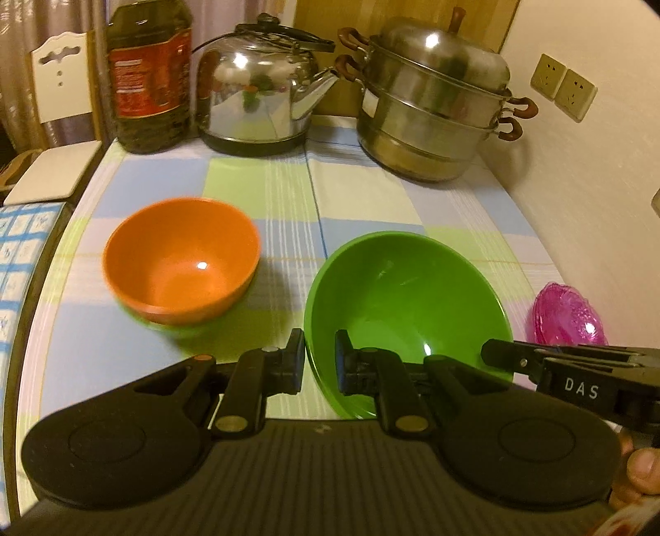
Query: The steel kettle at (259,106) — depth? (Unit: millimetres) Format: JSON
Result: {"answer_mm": 461}
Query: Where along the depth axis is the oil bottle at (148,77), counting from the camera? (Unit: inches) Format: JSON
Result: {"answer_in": 14.7}
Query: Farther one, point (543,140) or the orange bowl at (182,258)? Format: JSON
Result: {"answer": "point (543,140)"}
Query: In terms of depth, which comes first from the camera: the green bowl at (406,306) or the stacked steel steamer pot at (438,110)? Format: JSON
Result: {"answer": "green bowl"}
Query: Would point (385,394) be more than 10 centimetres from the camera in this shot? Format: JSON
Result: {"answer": false}
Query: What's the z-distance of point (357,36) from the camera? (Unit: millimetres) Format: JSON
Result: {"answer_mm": 501}
